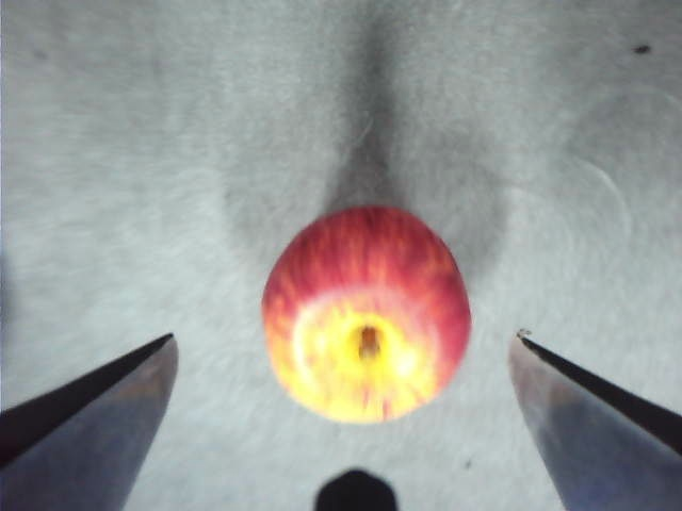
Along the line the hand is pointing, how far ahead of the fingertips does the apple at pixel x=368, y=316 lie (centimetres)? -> 1.8 centimetres in the pointing direction.
